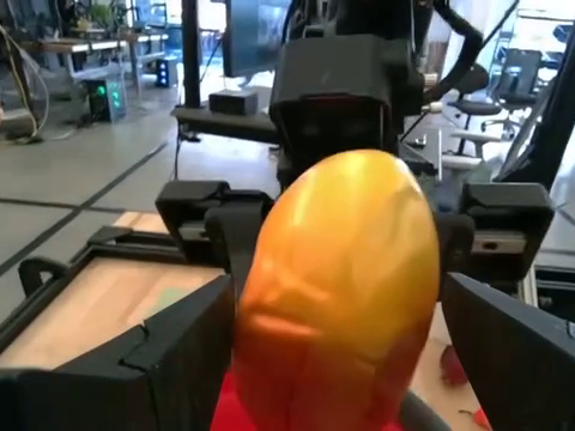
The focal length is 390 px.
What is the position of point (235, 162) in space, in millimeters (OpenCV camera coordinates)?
(-490, -504, 3705)

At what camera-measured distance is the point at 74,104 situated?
15.758 ft

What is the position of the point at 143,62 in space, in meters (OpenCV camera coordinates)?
(-2.122, -2.248, 5.784)

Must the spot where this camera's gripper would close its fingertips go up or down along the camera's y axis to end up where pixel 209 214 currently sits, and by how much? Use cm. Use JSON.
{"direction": "up", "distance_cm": 2.1}

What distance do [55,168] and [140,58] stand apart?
280.0 cm

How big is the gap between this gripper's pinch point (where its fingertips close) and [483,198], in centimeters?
9.4

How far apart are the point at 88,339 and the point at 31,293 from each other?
0.174 m

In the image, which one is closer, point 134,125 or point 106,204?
point 106,204

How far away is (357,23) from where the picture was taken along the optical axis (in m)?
0.194

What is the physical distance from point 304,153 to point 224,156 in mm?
3741

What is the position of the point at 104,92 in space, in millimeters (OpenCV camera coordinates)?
(-2254, -1516, 4862)

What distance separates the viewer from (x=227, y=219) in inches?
7.04

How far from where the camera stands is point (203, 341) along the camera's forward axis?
0.266 feet

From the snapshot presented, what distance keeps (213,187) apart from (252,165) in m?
3.475

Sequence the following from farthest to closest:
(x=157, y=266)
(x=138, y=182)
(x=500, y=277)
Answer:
1. (x=138, y=182)
2. (x=157, y=266)
3. (x=500, y=277)

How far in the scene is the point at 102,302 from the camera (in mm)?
595

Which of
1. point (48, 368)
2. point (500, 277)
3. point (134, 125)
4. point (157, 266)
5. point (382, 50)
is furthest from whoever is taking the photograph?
point (134, 125)

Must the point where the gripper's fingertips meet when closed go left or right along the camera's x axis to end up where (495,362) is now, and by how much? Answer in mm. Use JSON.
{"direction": "right", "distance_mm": 30}

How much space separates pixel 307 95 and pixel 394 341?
102 millimetres

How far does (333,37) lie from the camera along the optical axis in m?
0.163

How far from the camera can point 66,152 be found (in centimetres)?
387.1

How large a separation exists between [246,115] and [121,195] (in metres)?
2.272

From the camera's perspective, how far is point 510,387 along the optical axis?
74mm

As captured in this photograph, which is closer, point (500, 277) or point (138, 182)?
point (500, 277)

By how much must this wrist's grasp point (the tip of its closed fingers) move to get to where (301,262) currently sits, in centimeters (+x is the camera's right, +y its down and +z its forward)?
(-1.1, -0.9, -1.7)

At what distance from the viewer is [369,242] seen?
91mm

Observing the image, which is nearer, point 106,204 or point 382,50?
point 382,50
